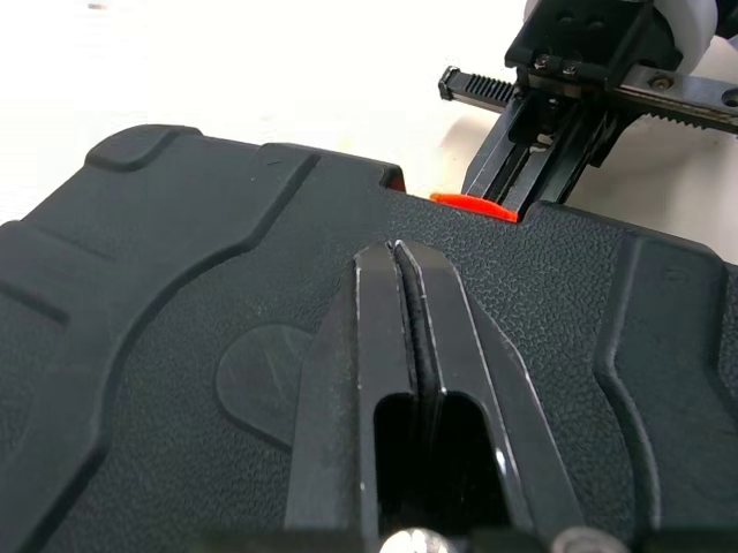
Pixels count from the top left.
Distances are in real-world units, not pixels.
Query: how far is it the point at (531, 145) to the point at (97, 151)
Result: 15.7 cm.
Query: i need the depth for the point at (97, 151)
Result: 15.7 cm.
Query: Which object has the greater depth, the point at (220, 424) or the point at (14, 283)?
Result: The point at (14, 283).
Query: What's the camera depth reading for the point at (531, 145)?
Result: 16.6 cm.
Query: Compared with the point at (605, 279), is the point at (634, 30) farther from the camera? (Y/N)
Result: Y.
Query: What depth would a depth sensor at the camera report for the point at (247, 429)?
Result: 8.3 cm.
